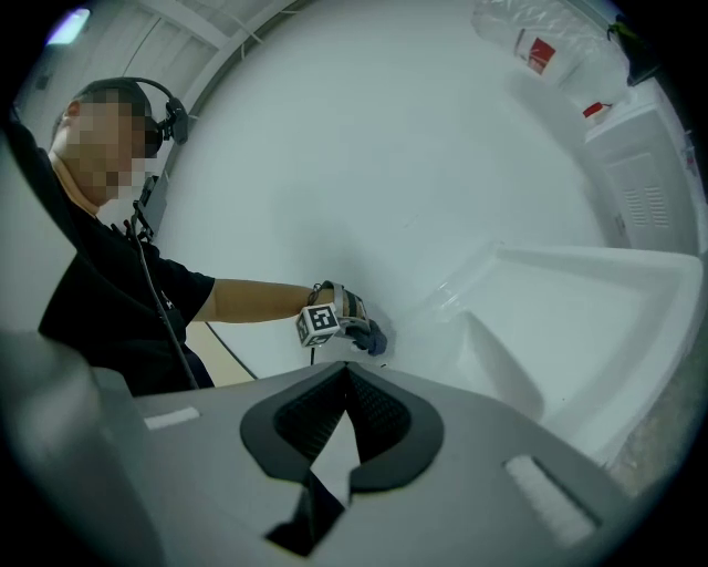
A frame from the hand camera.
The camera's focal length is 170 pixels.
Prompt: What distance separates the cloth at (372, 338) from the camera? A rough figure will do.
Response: 0.42 m

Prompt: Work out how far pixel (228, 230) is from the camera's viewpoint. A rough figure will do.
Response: 0.72 m

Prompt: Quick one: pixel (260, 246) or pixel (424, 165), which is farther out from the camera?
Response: Pixel (260, 246)

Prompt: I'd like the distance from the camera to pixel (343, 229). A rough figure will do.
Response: 0.56 m

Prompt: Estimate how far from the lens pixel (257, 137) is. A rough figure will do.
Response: 0.59 m

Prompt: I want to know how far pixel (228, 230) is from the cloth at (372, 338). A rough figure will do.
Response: 0.85 m

